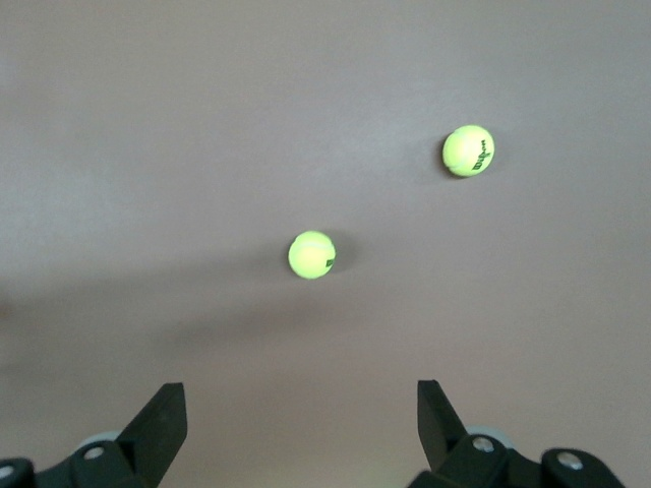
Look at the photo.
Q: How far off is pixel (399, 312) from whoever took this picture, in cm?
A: 61.9 centimeters.
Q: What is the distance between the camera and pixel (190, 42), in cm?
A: 57.2 centimeters.
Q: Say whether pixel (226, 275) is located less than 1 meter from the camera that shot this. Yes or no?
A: Yes.
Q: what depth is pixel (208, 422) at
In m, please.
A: 0.649 meters.
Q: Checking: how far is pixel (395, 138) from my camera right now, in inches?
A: 23.0 inches.
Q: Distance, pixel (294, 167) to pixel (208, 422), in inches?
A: 17.4 inches.
